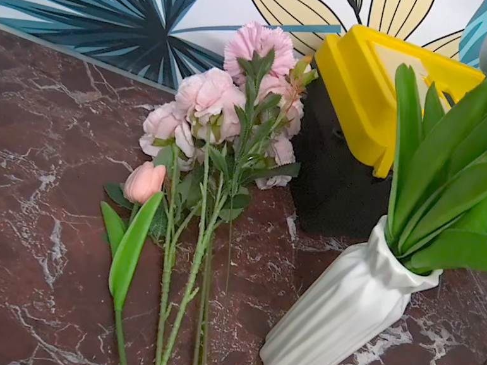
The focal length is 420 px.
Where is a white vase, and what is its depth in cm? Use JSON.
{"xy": [356, 299], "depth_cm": 29.6}
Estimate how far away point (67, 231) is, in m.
0.399
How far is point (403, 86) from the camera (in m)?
0.263
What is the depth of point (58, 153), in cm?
44.5
